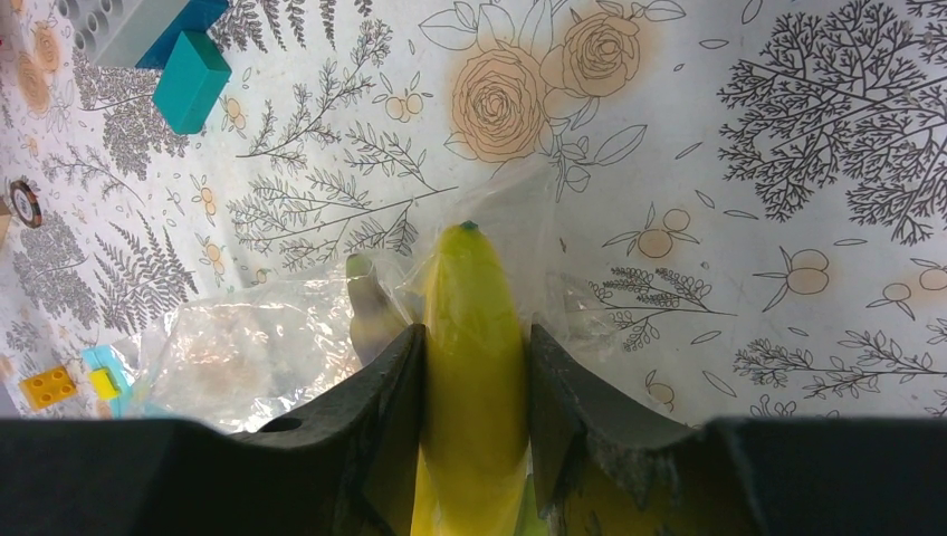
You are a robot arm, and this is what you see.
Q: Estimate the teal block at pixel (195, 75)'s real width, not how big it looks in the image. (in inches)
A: approximately 1.1 inches
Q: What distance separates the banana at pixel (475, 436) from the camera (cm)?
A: approximately 12.9 centimetres
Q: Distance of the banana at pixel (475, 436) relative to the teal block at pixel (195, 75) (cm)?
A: approximately 22.7 centimetres
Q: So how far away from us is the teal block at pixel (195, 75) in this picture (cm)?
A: approximately 23.8 centimetres
